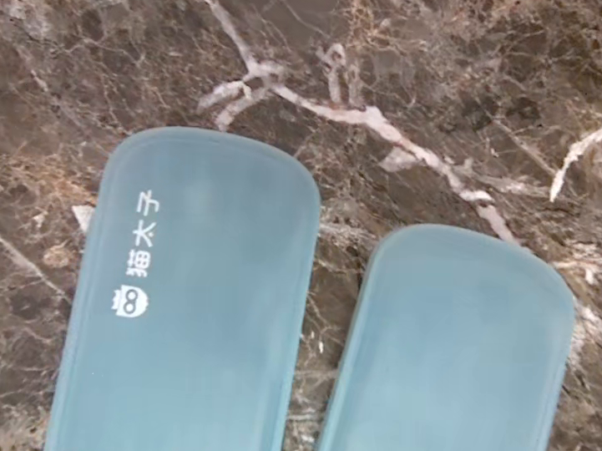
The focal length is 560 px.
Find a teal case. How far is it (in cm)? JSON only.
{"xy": [169, 407], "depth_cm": 18.3}
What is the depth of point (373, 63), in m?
0.213
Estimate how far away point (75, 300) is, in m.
0.185
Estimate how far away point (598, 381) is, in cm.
21.2
